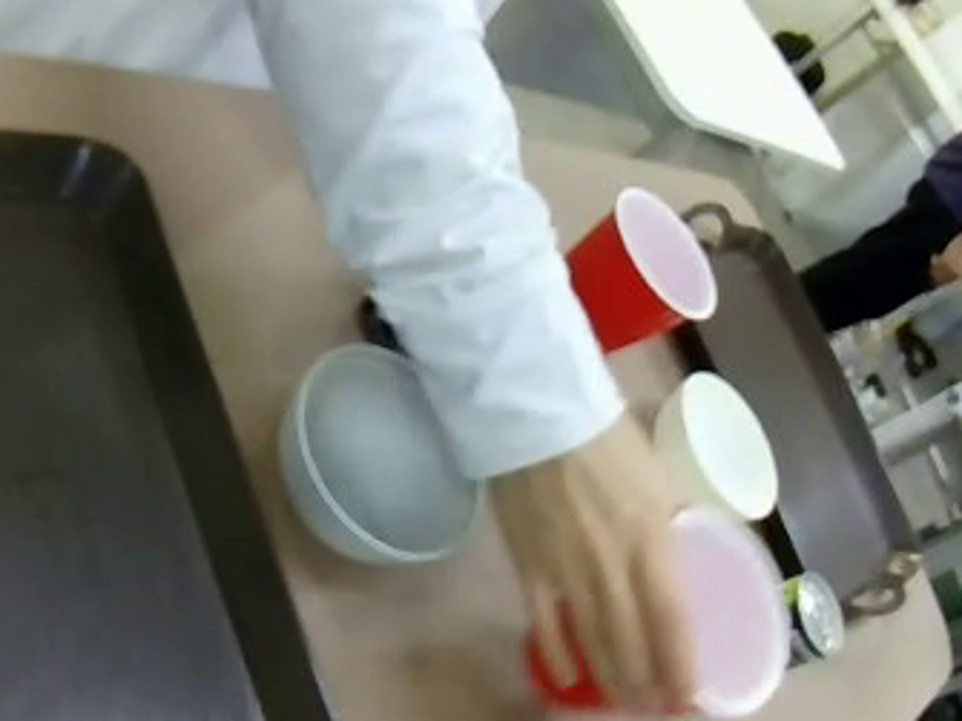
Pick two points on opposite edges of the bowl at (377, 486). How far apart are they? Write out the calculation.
Actual size ≈ 11.0 cm
Edge pixels: (313, 365), (423, 560)
Size in pixels = √((423 − 313)² + (560 − 365)²) = 224 px
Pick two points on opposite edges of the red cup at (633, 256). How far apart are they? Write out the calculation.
Actual size ≈ 8.4 cm
Edge pixels: (612, 212), (667, 329)
Size in pixels = √((667 − 612)² + (329 − 212)²) = 129 px
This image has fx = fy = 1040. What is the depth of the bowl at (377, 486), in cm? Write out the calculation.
Depth = focal length × actual size ÷ size in pixels = 1040 × 11.0 ÷ 224 = 51.1 cm
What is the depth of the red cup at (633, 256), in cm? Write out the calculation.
Depth = focal length × actual size ÷ size in pixels = 1040 × 8.4 ÷ 129 = 67.7 cm
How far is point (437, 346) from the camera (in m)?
0.43
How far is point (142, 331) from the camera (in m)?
0.49
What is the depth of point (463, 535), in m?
0.51
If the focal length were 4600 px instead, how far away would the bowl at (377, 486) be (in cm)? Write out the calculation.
Depth = focal length × actual size ÷ size in pixels = 4600 × 11.0 ÷ 224 = 225.9 cm
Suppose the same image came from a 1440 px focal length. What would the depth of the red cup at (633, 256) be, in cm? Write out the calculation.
Depth = focal length × actual size ÷ size in pixels = 1440 × 8.4 ÷ 129 = 93.8 cm
